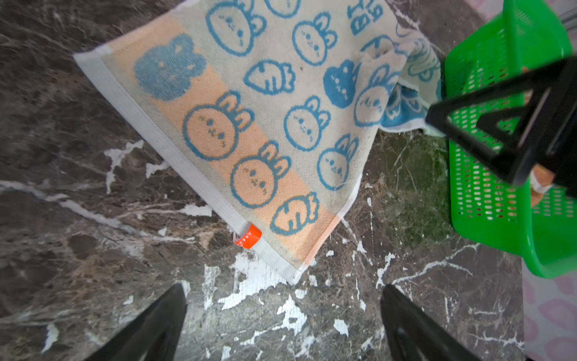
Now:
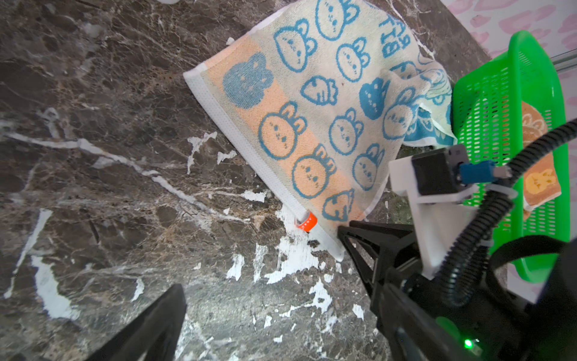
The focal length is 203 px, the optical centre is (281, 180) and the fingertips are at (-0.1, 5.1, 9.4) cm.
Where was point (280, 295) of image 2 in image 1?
[240, 321]
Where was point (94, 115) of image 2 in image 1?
out of view
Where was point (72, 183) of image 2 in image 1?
out of view
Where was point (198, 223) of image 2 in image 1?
[126, 249]
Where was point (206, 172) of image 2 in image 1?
[132, 189]
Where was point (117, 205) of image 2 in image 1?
[14, 241]
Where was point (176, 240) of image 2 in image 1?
[98, 273]
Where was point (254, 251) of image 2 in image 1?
[202, 274]
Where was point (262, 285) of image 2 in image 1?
[216, 312]
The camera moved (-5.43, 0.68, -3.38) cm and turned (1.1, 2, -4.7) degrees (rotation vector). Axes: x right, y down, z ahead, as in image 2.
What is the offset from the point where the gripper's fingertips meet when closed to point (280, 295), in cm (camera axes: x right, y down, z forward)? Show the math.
Match in image 1: (240, 321)
Lens distortion: small
Corrected for the turn = (240, 321) rotated by (-1.1, -2, 4.7) degrees = (220, 324)
Parallax in x = 220 - 280 = -60 px
Pixels from centre = 220 - 281 = -61 px
Depth = (focal length · move right - pixels from centre · move ahead) / parallax = (203 · (-5.43) - (-61) · (-3.38)) / (-60) = (-1102.29 - 206.18) / (-60) = -1308.47 / (-60) = 21.8 cm
Right of the camera ≈ 0.0 cm
Down from the camera ≈ 11.6 cm
Offset = (right, down, depth) - fingertips = (0.0, 11.6, 21.8) - (-0.1, 5.1, 9.4) = (0.1, 6.5, 12.4) cm
Between the fingers? no
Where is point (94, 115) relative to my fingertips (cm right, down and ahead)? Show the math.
Match in image 1: out of view, so can't triangulate
Depth by eye ≈ 15.6 cm
Right of the camera ≈ -14.4 cm
Down from the camera ≈ -4.7 cm
Offset = (right, down, depth) - fingertips = (-14.4, -4.7, 15.6) - (-0.1, 5.1, 9.4) = (-14.3, -9.8, 6.2) cm
Between the fingers? no
